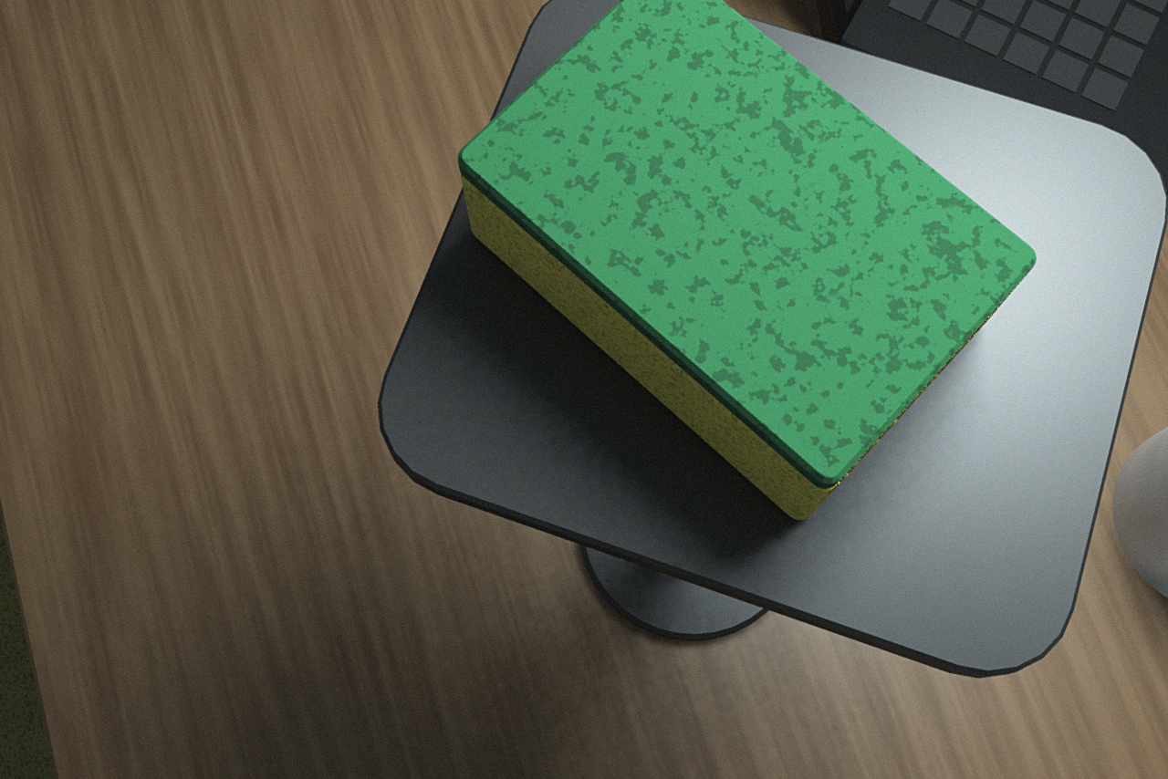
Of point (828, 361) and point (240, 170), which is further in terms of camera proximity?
point (240, 170)

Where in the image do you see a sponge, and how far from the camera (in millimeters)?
(737,238), 256 millimeters

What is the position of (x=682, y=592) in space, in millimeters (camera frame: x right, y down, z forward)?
(39, 81, 530)

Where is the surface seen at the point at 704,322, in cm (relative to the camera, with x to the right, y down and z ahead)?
(2.3, -1.3, 25.1)

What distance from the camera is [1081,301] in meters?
0.29

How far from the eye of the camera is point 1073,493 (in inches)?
10.96

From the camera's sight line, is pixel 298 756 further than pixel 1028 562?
Yes

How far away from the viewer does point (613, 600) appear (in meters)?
0.53

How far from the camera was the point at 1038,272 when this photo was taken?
11.54 inches

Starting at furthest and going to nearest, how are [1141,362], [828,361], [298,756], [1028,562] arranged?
[1141,362] > [298,756] > [1028,562] > [828,361]

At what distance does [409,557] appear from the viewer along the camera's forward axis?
0.54 meters

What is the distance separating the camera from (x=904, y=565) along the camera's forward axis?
0.899 ft

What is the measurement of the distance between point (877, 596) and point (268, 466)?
34.1cm

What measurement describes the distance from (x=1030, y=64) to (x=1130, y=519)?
0.21 metres

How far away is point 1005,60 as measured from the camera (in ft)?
1.96

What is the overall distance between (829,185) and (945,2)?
15.33 inches

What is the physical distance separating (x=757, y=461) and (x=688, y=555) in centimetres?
2.7

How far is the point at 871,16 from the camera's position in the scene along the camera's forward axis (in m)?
0.60
